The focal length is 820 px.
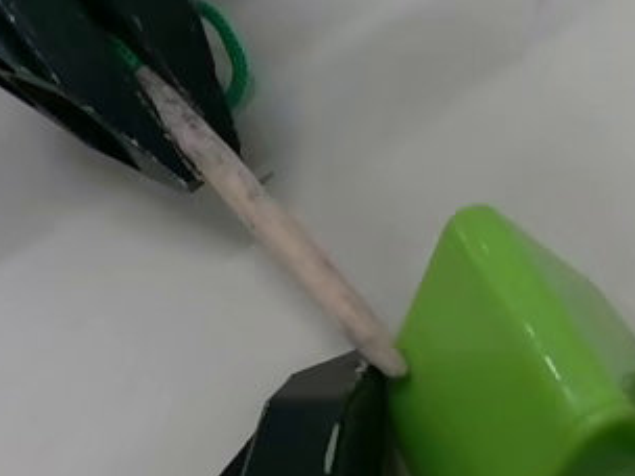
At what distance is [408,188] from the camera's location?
0.398 feet

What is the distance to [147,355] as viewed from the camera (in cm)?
11.5

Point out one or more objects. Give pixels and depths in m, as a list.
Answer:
- light green block [527, 401]: 0.072 m

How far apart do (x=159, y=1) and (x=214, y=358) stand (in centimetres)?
4.7

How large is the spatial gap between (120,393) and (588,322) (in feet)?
0.208

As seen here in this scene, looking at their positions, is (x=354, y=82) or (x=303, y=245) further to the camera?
(x=354, y=82)

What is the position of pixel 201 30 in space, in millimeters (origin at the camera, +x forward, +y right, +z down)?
(113, -15, -27)

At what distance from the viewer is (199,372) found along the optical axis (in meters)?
0.111

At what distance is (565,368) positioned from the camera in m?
0.070

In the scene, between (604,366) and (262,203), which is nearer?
(604,366)

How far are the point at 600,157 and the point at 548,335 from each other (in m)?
0.053

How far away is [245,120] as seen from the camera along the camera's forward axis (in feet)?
0.448

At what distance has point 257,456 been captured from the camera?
0.071m

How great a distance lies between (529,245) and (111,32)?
0.064 meters

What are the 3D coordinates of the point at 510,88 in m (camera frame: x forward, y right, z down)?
(0.129, 0.031, -0.024)

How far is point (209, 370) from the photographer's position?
0.111 meters

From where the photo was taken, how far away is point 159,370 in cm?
11.3

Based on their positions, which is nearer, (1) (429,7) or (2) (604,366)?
(2) (604,366)
